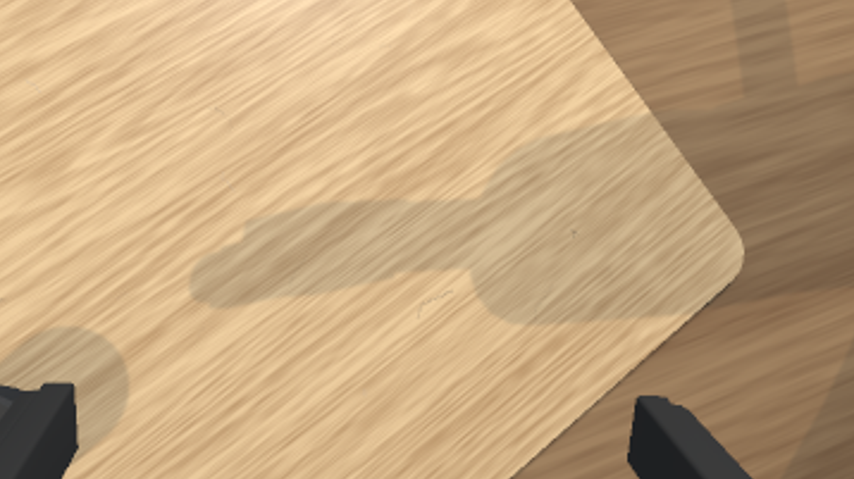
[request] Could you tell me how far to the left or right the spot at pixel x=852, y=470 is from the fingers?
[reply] Right by 6.6 in.
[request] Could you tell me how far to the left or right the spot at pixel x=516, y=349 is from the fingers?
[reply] Right by 2.1 in.
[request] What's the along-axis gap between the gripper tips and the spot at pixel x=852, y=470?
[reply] About 3.4 in.
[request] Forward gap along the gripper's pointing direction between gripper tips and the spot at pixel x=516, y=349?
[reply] About 3.1 in.
